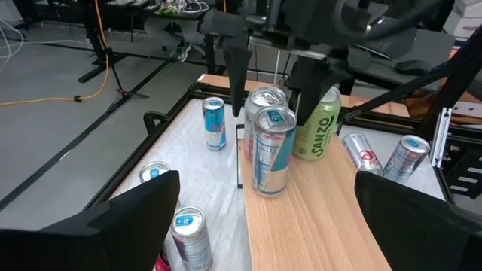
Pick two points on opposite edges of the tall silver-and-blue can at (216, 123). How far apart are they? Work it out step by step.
Actual span ≈ 4.8 cm
Endpoints: (205, 124), (224, 123)
Span in the image = √((224 - 205)² + (124 - 123)²) = 19 px
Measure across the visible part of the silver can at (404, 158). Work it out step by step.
Actual span ≈ 5.2 cm
Endpoints: (394, 152), (417, 166)
Span in the image = √((417 - 394)² + (166 - 152)²) = 27 px
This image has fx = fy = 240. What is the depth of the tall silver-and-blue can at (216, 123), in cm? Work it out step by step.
Depth = focal length × actual span / span in the image = 240 × 4.8 / 19 = 60.6 cm
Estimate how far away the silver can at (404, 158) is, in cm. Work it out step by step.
Depth = focal length × actual span / span in the image = 240 × 5.2 / 27 = 46.2 cm
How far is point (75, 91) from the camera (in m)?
2.447
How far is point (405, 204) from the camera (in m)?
0.076
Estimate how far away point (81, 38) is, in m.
3.441
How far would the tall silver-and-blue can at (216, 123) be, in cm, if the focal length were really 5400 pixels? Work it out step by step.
Depth = focal length × actual span / span in the image = 5400 × 4.8 / 19 = 1364.2 cm
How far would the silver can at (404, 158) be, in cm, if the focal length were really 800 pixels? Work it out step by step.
Depth = focal length × actual span / span in the image = 800 × 5.2 / 27 = 154.1 cm
